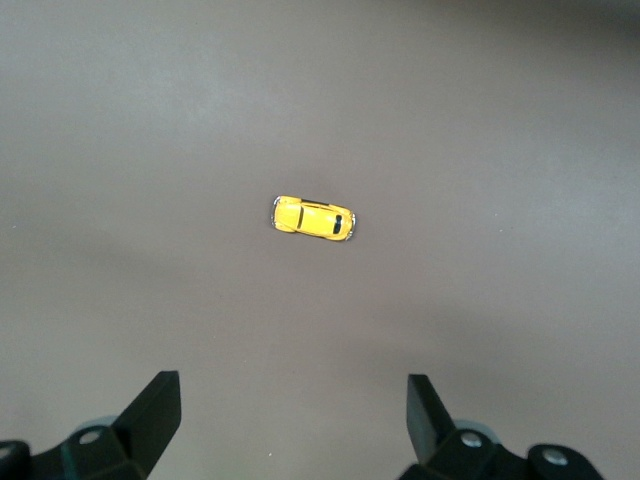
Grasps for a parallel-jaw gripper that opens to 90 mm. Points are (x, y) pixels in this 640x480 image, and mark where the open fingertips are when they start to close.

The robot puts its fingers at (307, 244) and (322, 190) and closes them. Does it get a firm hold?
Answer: Yes

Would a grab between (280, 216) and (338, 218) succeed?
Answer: No

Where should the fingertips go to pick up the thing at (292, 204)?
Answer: [[310, 240], [318, 195]]

